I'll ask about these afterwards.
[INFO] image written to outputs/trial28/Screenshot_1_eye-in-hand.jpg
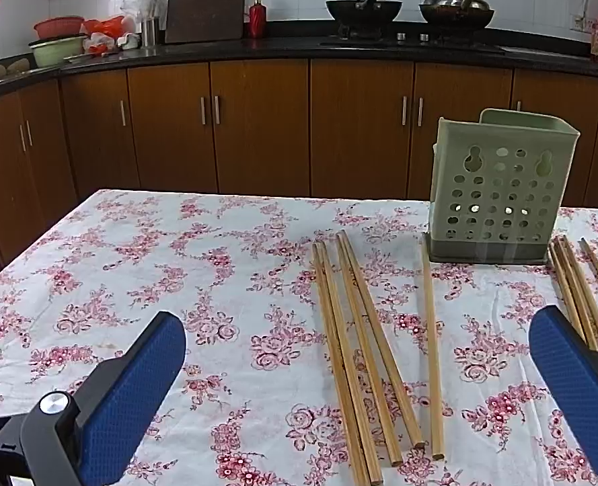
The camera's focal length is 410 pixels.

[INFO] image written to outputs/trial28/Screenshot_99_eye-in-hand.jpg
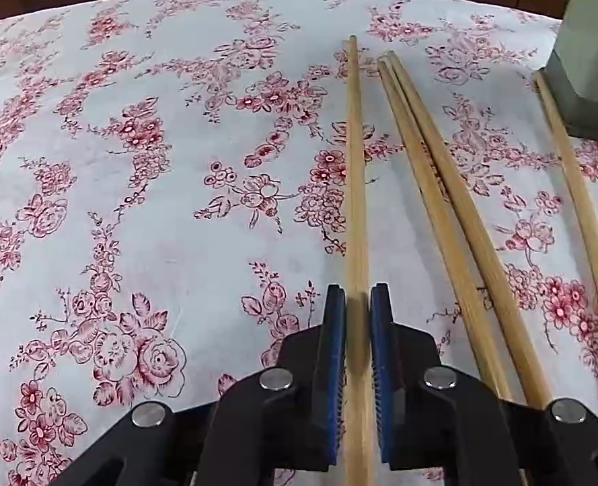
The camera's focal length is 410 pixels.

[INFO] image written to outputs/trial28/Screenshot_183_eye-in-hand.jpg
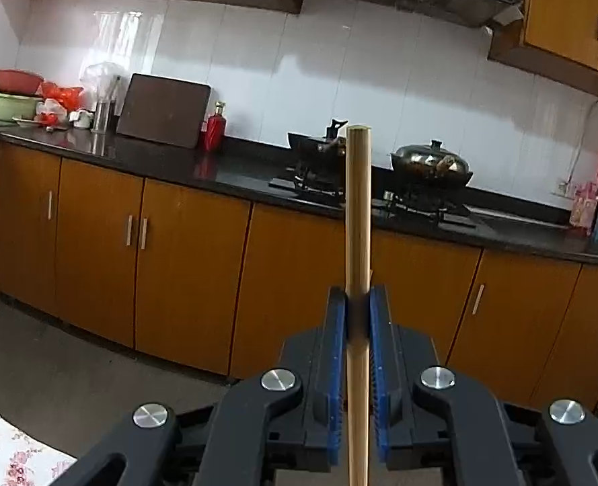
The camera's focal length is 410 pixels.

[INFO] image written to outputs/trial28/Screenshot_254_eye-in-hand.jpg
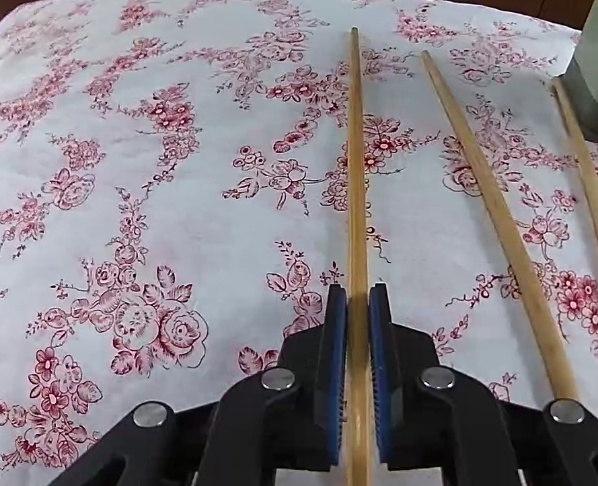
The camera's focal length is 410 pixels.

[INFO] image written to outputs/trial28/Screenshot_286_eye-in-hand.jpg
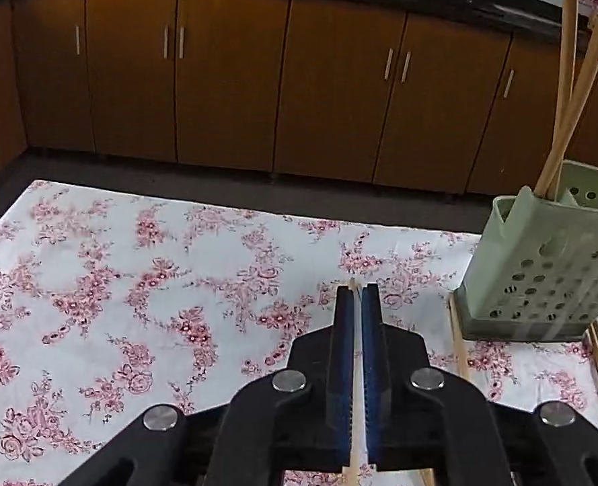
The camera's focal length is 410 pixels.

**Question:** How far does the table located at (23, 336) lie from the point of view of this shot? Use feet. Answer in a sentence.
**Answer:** The distance between the camera and the table located at (23, 336) comes out to 0.9 feet.

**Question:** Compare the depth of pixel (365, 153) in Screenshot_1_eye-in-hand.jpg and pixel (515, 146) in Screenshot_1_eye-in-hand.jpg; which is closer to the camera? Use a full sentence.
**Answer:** Of pixel (365, 153) in Screenshot_1_eye-in-hand.jpg and pixel (515, 146) in Screenshot_1_eye-in-hand.jpg, nearest the camera position is pixel (515, 146) in Screenshot_1_eye-in-hand.jpg.

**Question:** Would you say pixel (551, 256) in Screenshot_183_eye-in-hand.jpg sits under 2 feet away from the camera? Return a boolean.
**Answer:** False

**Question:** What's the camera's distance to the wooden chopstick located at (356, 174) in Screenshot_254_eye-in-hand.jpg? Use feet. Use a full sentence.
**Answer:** By my estimate, the wooden chopstick located at (356, 174) in Screenshot_254_eye-in-hand.jpg is 0.5 feet from the camera.

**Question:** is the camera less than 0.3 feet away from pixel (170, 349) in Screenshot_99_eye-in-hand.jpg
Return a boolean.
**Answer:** False

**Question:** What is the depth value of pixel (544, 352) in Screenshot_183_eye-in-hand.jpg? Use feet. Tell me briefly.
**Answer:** Pixel (544, 352) in Screenshot_183_eye-in-hand.jpg sits 4.3 feet from the camera.

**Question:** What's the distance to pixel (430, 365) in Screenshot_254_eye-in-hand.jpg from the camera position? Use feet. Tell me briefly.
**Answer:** Pixel (430, 365) in Screenshot_254_eye-in-hand.jpg sits 0.3 feet from the camera.

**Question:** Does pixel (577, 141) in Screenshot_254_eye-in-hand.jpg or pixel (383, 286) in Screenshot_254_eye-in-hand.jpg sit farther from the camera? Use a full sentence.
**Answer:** Of pixel (577, 141) in Screenshot_254_eye-in-hand.jpg and pixel (383, 286) in Screenshot_254_eye-in-hand.jpg, the one with the larger depth is pixel (577, 141) in Screenshot_254_eye-in-hand.jpg.

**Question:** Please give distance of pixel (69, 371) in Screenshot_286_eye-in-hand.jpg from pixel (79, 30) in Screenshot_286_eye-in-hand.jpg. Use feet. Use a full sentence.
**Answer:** From pixel (69, 371) in Screenshot_286_eye-in-hand.jpg to pixel (79, 30) in Screenshot_286_eye-in-hand.jpg it is 4.6 feet.

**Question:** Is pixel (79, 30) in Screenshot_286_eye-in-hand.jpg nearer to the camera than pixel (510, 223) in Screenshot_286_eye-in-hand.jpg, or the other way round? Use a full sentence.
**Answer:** Comparing pixel (510, 223) in Screenshot_286_eye-in-hand.jpg with pixel (79, 30) in Screenshot_286_eye-in-hand.jpg, the nearer to the camera is pixel (510, 223) in Screenshot_286_eye-in-hand.jpg.

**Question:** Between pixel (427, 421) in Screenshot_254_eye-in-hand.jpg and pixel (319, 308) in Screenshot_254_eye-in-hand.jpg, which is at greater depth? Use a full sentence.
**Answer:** When pixel (427, 421) in Screenshot_254_eye-in-hand.jpg and pixel (319, 308) in Screenshot_254_eye-in-hand.jpg are compared by camera distance, the farther is pixel (319, 308) in Screenshot_254_eye-in-hand.jpg.

